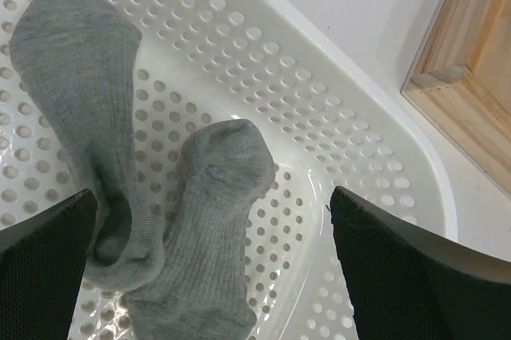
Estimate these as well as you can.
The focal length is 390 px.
Q: With the camera held level facing south, which way from centre lies the wooden tray at pixel (467, 81), west or east?
1) east
2) west
A: 2) west
Q: Hit the wooden tray at pixel (467, 81) from its right side, as seen in the image: would it move toward the picture's middle?
1) no
2) yes
A: 2) yes
